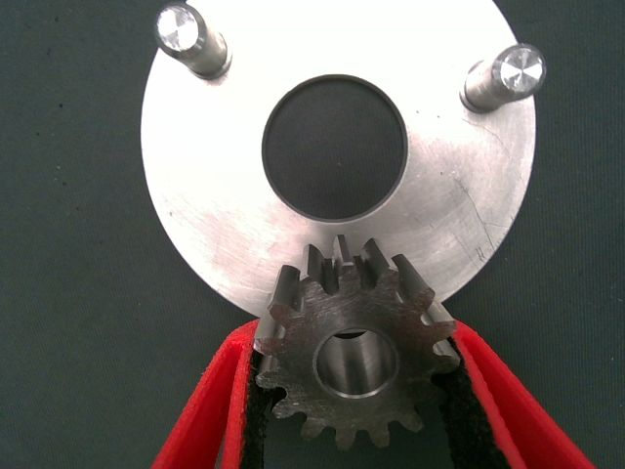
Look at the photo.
depth of the surface at 136,83 ... 0.133 m.
Euclidean distance the surface at 572,294 to the surface at 479,362 ... 0.097 m.
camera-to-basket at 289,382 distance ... Basket not found.
farther from lens, the surface at 371,258 or the shiny disc at 226,205 ... The shiny disc at 226,205.
